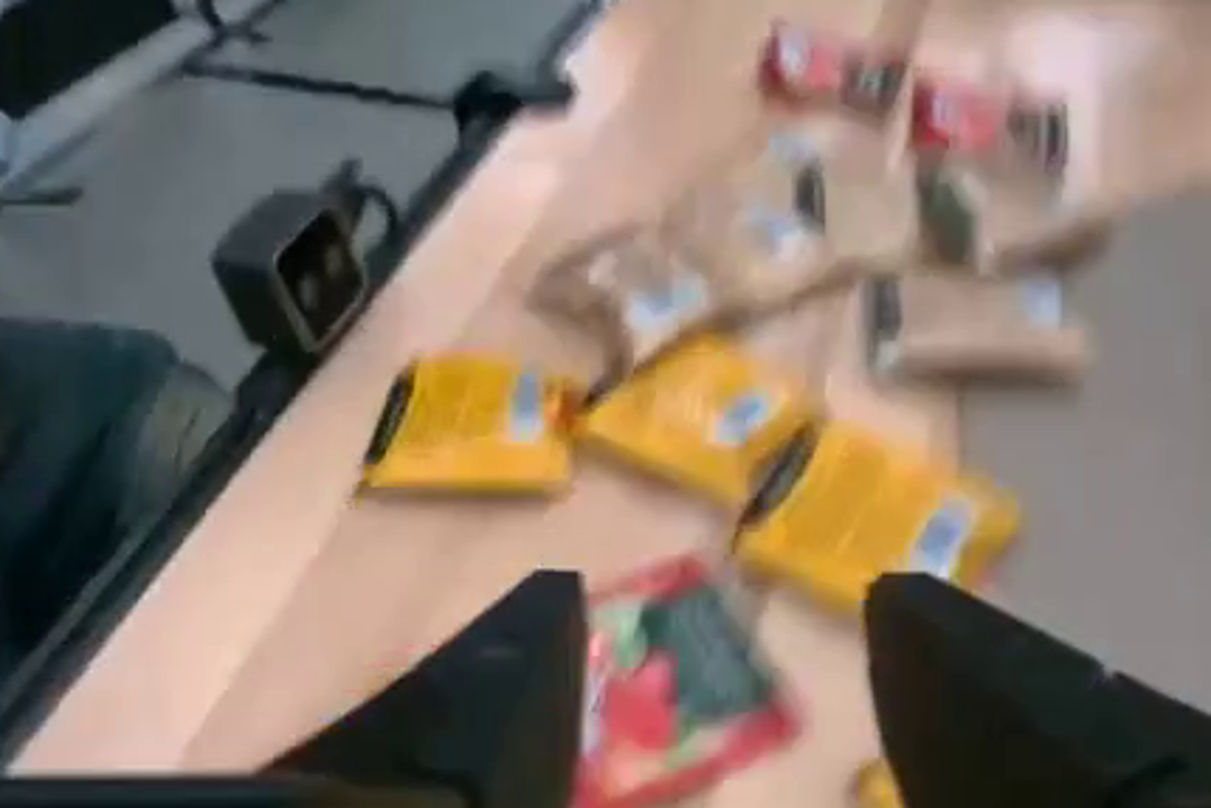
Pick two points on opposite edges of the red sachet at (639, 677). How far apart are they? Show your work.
Physical size ≈ 6.3 cm
Opposite edges: (599, 597), (697, 793)
Size in pixels = sqrt((697 - 599)^2 + (793 - 597)^2) = 219 px
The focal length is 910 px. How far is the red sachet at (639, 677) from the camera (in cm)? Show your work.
Depth = focal length * physical size / size in pixels = 910 * 6.3 / 219 = 26.2 cm
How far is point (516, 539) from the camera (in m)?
0.290
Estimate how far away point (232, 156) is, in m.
2.112
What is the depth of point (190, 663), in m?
0.267
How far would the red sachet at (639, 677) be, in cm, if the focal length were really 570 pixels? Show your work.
Depth = focal length * physical size / size in pixels = 570 * 6.3 / 219 = 16.4 cm
